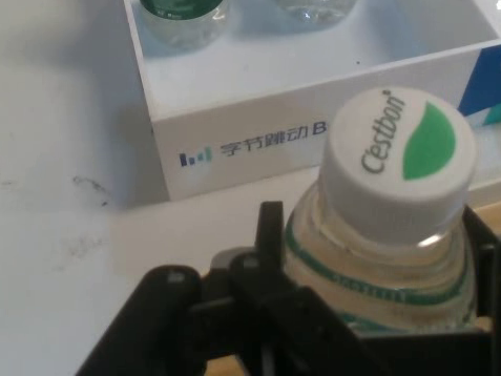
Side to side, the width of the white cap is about 32 mm.
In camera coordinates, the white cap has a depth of 141 mm.
